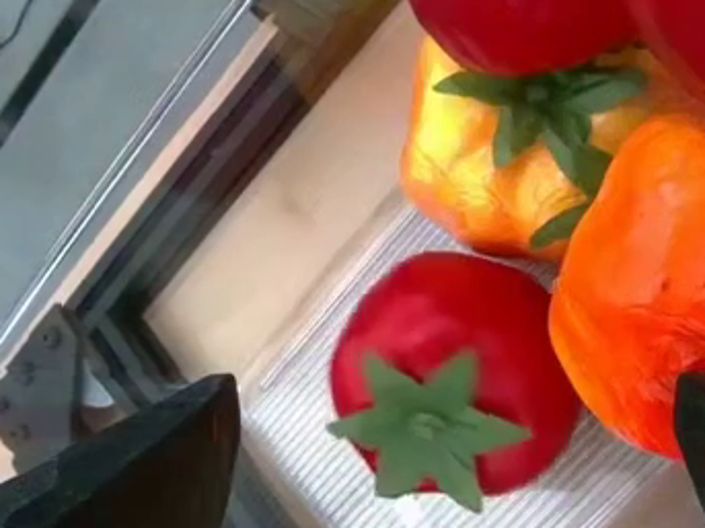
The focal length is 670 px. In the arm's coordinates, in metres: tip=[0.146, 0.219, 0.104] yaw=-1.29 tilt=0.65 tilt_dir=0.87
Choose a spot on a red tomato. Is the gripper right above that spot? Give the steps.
Red tomato: pixel (453, 307)
Where the gripper would land: (532, 410)
Offset right in the picture ≈ -0.018 m
Offset up in the picture ≈ 0.026 m
Picture right, in the arm's axes = (cos(yaw), sin(yaw)) = (cos(-1.29), sin(-1.29)) = (0.277, -0.961)
Picture up, in the arm's axes = (-sin(yaw), cos(yaw)) = (0.961, 0.277)
Move = offset right · picture right + offset up · picture up = -0.018 · (0.277, -0.961) + 0.026 · (0.961, 0.277) = (0.020, 0.024) m
Goal = tip + move = (0.146, 0.219) + (0.020, 0.024) = (0.166, 0.243) m
Distance to move = √(0.020² + 0.024²) = 0.031 m
Lined up (within 0.02 m)? 0.031 ≥ 0.02, so no
